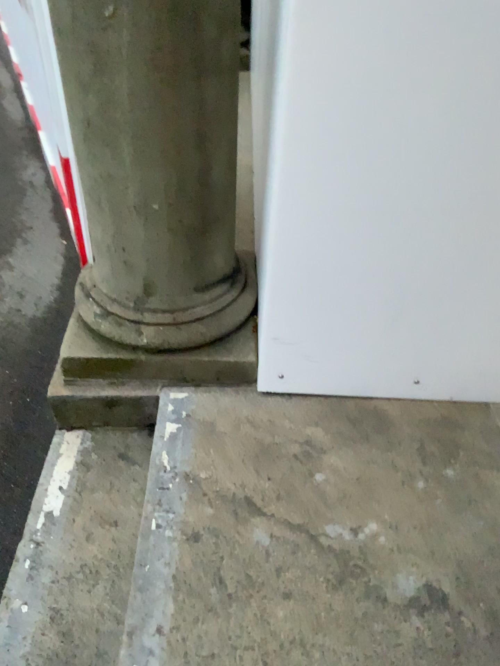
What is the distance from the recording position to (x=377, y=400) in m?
1.61

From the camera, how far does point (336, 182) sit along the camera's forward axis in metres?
1.17

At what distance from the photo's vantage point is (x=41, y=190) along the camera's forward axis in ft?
9.86

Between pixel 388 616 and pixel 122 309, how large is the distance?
100 centimetres

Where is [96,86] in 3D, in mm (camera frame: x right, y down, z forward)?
(-323, -509, 1166)

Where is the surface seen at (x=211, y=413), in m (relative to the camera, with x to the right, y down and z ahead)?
(-0.11, 0.25, 1.54)

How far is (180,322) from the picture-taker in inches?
61.4

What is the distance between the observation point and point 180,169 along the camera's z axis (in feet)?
4.27

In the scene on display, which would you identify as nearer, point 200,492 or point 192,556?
point 192,556

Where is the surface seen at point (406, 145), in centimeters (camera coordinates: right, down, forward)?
(32, -37, 112)

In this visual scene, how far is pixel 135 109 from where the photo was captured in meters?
1.18

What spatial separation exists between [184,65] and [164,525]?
103 cm

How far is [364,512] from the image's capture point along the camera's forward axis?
134 centimetres

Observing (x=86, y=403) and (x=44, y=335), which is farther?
(x=44, y=335)

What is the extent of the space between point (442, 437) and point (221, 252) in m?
0.80

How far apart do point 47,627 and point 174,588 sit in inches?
13.4

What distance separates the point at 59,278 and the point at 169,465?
4.13ft

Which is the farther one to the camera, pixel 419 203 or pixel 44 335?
pixel 44 335

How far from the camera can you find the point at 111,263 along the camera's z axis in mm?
1503

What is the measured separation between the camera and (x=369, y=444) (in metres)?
1.49

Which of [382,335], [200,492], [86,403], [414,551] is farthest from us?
[86,403]

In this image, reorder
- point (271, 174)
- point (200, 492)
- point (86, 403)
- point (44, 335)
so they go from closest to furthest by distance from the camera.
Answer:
point (271, 174) < point (200, 492) < point (86, 403) < point (44, 335)

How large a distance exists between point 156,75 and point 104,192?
328 millimetres
